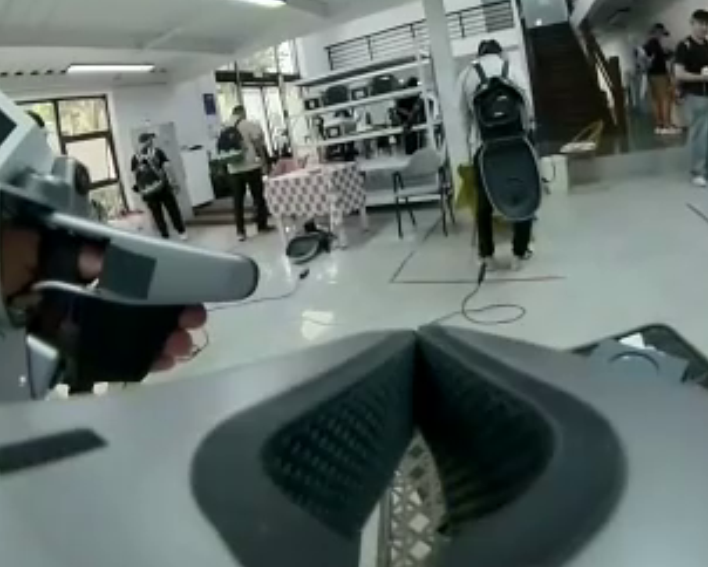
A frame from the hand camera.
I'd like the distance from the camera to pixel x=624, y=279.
172.4 centimetres.
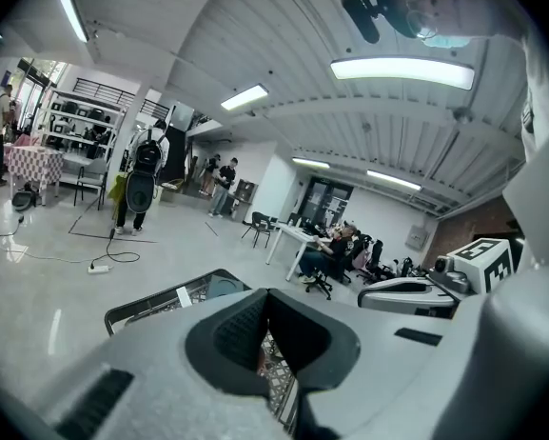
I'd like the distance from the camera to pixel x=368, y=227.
403.2 centimetres.
